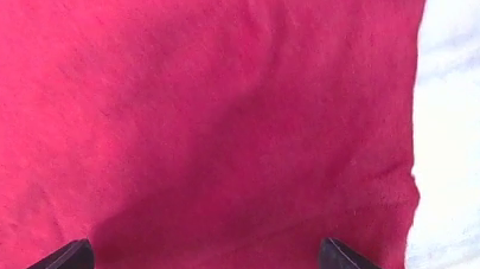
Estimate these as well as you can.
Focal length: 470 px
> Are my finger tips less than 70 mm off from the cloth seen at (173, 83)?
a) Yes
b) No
a
